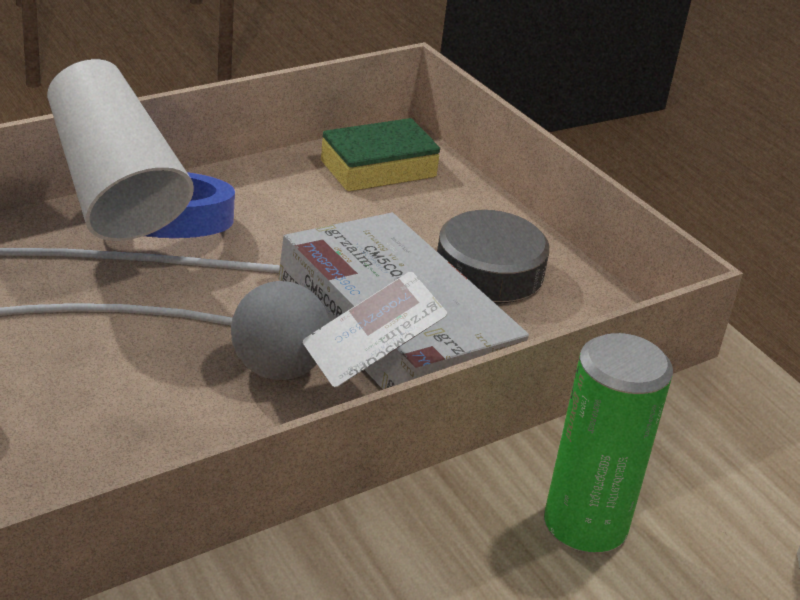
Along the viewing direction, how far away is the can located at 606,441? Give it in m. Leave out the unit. 0.779
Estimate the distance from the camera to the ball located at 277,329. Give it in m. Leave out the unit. 0.891
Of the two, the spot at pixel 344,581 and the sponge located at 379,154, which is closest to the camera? spot at pixel 344,581
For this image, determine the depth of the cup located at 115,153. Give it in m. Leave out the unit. 0.933
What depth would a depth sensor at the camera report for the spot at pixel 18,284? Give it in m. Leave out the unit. 0.992
